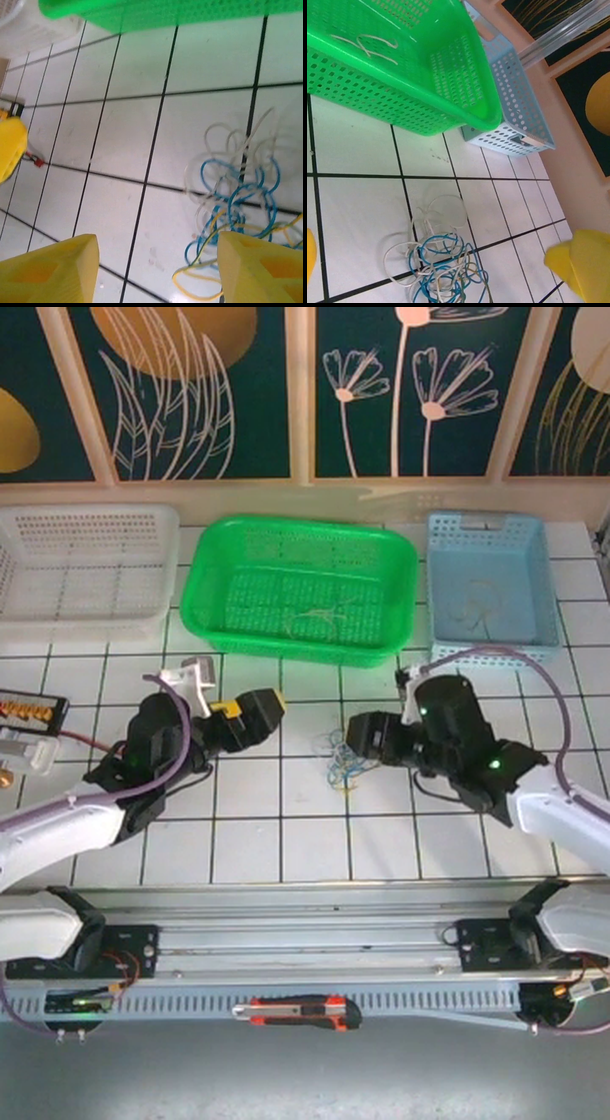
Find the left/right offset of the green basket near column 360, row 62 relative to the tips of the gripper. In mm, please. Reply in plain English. Laterally, the green basket near column 360, row 62 lies away from the gripper tips by 57 millimeters to the left.
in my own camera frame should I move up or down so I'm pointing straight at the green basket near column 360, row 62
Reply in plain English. For pointing at the green basket near column 360, row 62, the required shift in the wrist image is up.
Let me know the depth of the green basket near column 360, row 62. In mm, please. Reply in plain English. The range from the camera to the green basket near column 360, row 62 is 182 millimeters.
